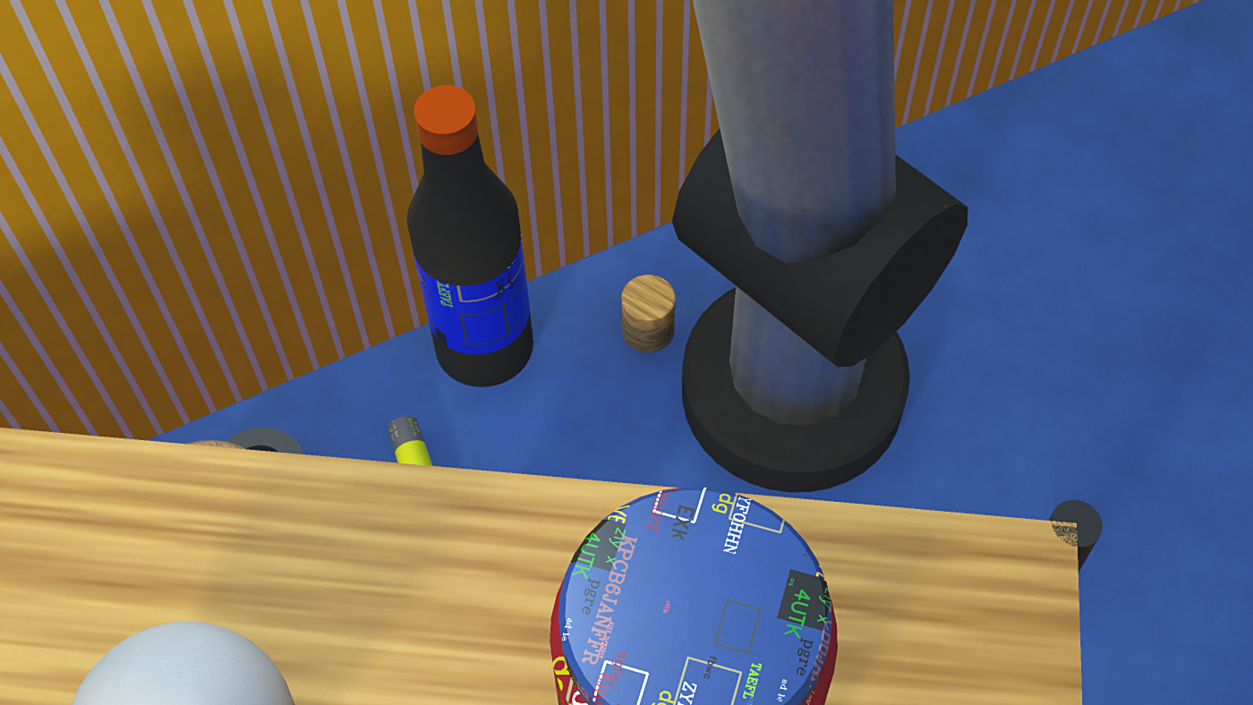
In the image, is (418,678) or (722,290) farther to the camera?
(722,290)

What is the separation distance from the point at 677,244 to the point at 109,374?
2.299 feet

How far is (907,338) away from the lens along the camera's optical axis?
3.365 feet

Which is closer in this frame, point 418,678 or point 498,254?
point 418,678

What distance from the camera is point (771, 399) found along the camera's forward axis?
0.941m

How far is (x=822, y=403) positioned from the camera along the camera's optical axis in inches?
36.94

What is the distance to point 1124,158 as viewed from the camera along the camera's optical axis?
1.090 meters

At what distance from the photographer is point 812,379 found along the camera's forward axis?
0.911 m

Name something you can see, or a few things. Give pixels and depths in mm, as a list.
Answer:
- bottle [467,248]: 886 mm

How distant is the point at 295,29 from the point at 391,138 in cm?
17.9

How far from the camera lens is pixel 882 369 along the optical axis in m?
0.975

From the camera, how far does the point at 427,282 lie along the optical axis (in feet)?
3.037

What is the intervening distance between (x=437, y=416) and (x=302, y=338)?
0.668m

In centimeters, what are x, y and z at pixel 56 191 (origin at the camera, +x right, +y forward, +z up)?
(-44.3, 131.4, 12.6)

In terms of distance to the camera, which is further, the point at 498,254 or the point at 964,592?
the point at 498,254

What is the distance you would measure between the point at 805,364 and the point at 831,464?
7.9 cm

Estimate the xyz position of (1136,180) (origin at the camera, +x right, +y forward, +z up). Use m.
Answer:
(0.327, 1.081, 0.110)

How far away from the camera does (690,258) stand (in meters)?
1.056
